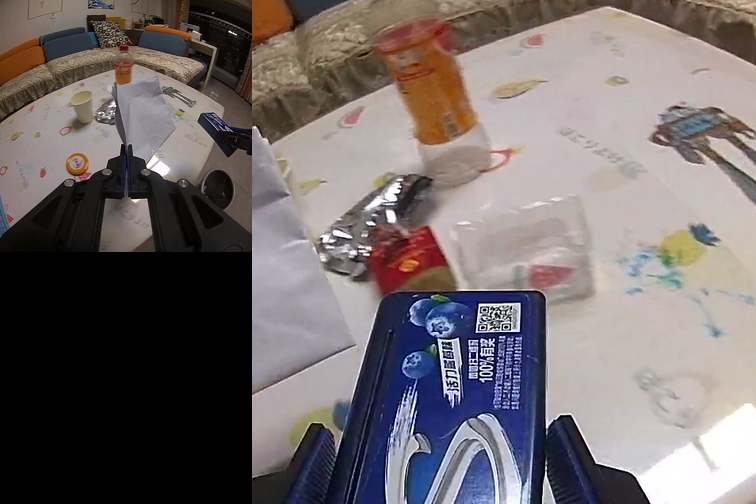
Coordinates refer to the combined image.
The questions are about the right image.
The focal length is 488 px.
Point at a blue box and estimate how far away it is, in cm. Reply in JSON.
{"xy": [442, 453], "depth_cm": 10.5}
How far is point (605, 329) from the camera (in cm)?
30.2
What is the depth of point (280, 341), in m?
0.196
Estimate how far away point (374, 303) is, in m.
0.385
